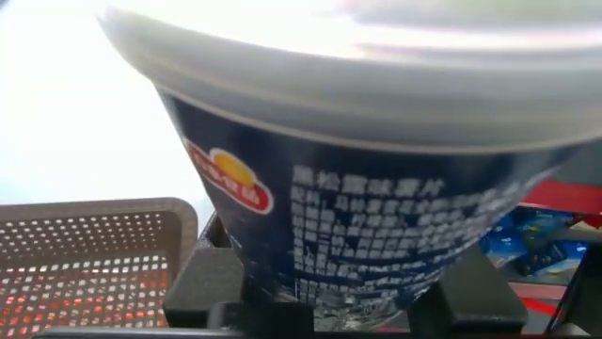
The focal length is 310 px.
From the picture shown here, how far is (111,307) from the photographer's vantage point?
0.346 meters

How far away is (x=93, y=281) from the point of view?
1.168ft

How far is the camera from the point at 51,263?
0.354 metres
